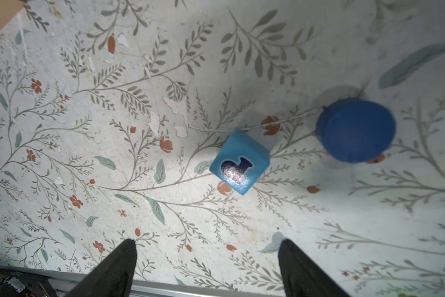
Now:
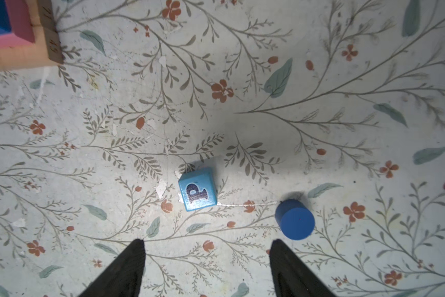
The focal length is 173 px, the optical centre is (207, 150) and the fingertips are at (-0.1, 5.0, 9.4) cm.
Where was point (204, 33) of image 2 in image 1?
out of view
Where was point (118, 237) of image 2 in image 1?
[131, 186]
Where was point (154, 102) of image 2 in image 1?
[117, 8]
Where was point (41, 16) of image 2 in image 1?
out of view
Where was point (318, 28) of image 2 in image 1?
out of view
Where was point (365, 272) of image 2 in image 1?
out of view
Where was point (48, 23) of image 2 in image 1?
out of view
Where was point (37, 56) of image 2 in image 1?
out of view
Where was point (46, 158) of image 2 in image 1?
[53, 116]
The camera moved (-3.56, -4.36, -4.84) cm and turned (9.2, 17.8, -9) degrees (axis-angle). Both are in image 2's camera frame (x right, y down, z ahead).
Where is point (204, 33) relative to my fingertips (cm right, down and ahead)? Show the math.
Same point in image 1: out of view, so can't triangulate
Depth by eye ≈ 14.8 cm
Right of the camera ≈ -0.3 cm
Down from the camera ≈ -9.4 cm
From the fingertips = (right, down, depth) - fingertips = (-0.3, -9.4, 14.8) - (-0.1, 5.0, 9.4) = (-0.2, -14.4, 5.4) cm
Is that point where the fingertips would close? no
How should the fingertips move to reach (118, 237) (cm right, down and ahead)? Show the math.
Same point in image 1: (131, 186)
Lens distortion: small
With the camera's turn undone = (131, 186) rotated by (-9.2, -17.8, 9) degrees = (38, 207)
Parallax in x = 38 - 118 = -80 px
Pixels from centre = 38 - 207 = -169 px
Depth = (focal length · move right - pixels from centre · move ahead) / parallax = (173 · (-3.56) - (-169) · (-4.84)) / (-80) = (-615.88 - 817.96) / (-80) = -1433.84 / (-80) = 17.9 cm
Right of the camera ≈ -9.3 cm
Down from the camera ≈ 8.5 cm
From the fingertips = (right, down, depth) - fingertips = (-9.3, 8.5, 17.9) - (-0.1, 5.0, 9.4) = (-9.2, 3.5, 8.5) cm
Is that point where the fingertips would close? no
